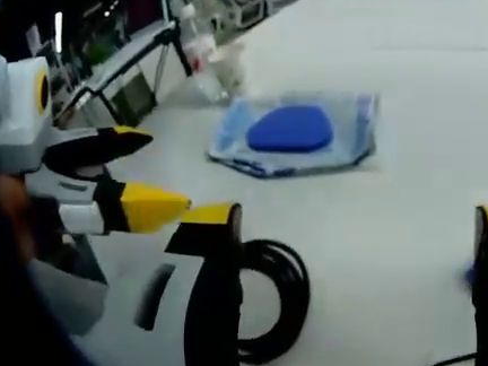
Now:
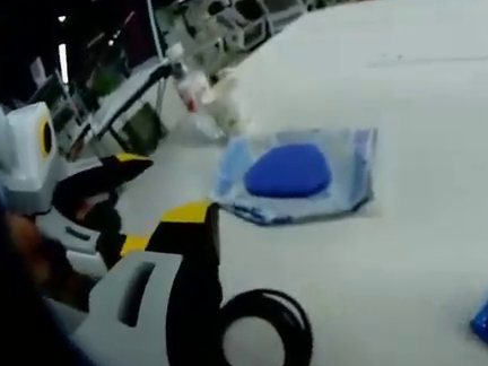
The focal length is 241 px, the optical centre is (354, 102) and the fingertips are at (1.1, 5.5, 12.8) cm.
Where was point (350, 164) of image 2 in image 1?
[353, 124]
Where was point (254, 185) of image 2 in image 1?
[256, 141]
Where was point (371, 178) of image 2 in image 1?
[373, 135]
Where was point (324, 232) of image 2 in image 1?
[325, 185]
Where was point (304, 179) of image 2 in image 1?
[306, 135]
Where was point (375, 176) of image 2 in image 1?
[377, 135]
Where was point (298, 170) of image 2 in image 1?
[301, 127]
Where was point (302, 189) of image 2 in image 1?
[304, 144]
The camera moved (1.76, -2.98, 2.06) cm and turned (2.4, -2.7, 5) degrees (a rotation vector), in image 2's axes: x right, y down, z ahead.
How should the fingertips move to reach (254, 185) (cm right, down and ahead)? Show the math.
Same point in image 1: (256, 141)
Lens distortion: too large to triangulate
Depth ≈ 25.1 cm
Right of the camera ≈ -11.6 cm
Down from the camera ≈ 9.7 cm
From the fingertips = (right, down, depth) - fingertips = (-11.6, 9.7, 25.1) - (1.1, 5.5, 12.8) = (-12.7, 4.2, 12.3) cm
Would the fingertips close on that exact spot? no
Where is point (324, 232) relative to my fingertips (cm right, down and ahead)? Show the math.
Same point in image 1: (325, 185)
Lens distortion: too large to triangulate
Depth ≈ 19.9 cm
Right of the camera ≈ -2.8 cm
Down from the camera ≈ 12.0 cm
From the fingertips = (right, down, depth) - fingertips = (-2.8, 12.0, 19.9) - (1.1, 5.5, 12.8) = (-3.9, 6.5, 7.1) cm
Would the fingertips close on that exact spot? no
